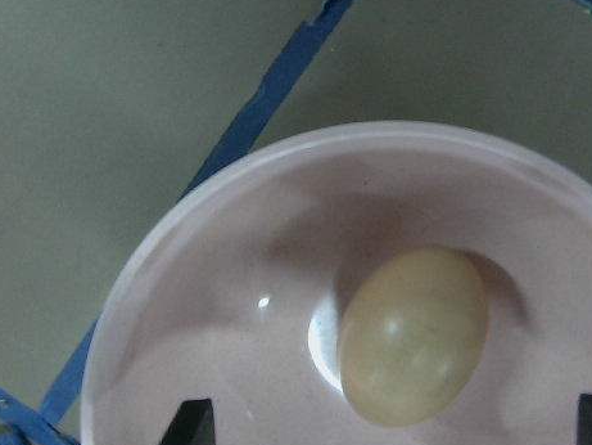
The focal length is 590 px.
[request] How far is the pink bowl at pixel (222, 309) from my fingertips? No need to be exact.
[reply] 2 inches
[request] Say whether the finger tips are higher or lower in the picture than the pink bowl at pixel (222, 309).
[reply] lower
